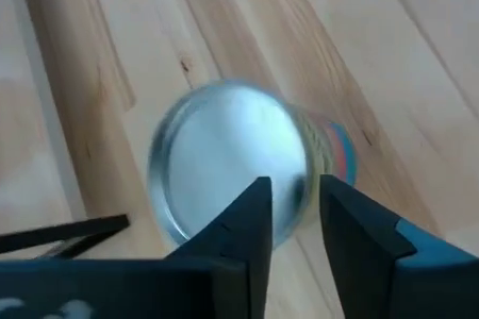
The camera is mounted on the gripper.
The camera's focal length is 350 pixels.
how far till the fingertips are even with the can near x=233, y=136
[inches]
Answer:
0.9 in
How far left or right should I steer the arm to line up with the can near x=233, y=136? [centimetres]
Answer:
2.1 cm left
